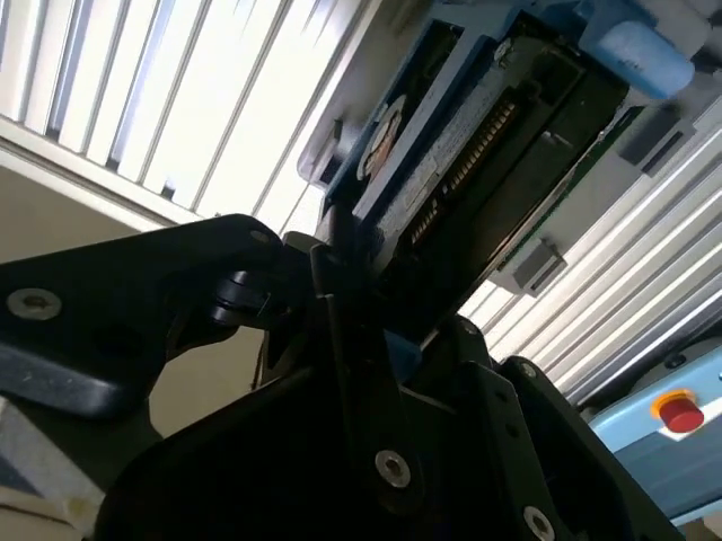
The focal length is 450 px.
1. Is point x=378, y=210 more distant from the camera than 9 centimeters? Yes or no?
Yes
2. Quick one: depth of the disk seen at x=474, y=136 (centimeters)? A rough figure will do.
About 11 centimeters
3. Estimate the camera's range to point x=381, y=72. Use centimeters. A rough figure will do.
About 27 centimeters
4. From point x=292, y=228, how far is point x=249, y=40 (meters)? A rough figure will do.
About 0.13 meters
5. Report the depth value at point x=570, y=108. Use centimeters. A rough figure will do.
About 10 centimeters
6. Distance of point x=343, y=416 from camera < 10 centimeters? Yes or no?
Yes
